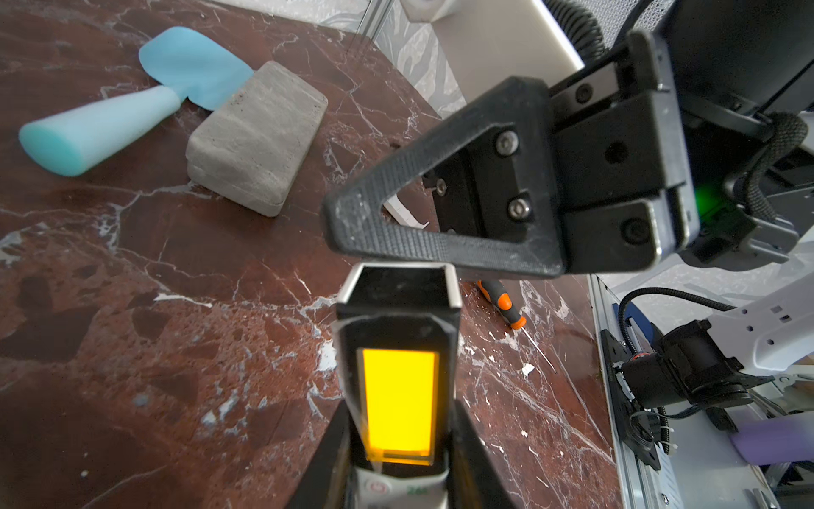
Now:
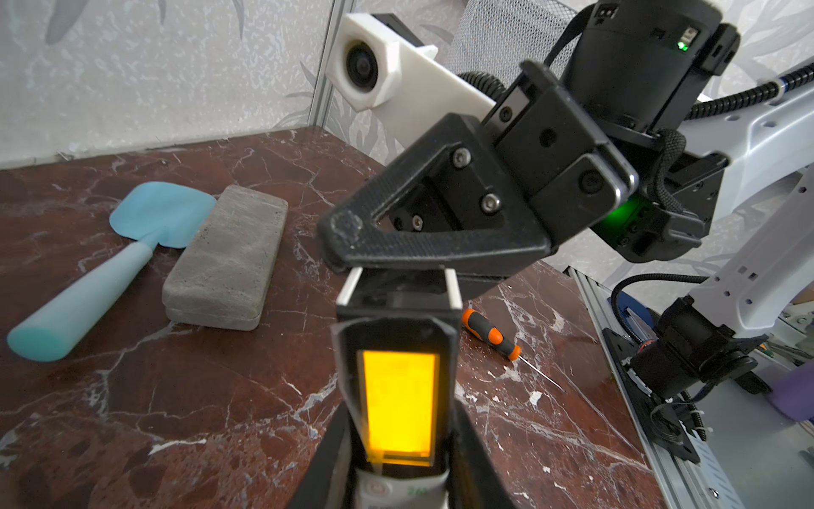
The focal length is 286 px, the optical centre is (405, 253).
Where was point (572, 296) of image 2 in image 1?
[581, 291]
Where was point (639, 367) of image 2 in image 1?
[628, 373]
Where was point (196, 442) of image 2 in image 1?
[202, 303]
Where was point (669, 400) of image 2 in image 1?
[648, 410]
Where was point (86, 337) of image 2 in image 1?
[102, 167]
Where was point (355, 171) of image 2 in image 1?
[397, 98]
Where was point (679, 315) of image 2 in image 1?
[689, 337]
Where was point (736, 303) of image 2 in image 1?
[755, 340]
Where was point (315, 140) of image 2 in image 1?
[363, 50]
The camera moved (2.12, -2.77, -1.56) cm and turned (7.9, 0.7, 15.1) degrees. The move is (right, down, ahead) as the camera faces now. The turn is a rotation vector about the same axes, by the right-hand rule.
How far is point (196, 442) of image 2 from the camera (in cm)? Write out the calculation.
Match in image 1: (202, 303)
Lens distortion: small, but non-square pixels can throw off triangulation
Estimated depth ≈ 17.7 cm
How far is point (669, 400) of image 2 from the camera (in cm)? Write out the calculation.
Match in image 1: (648, 410)
Lens distortion: small, but non-square pixels can throw off triangulation
Estimated depth ≈ 42.9 cm
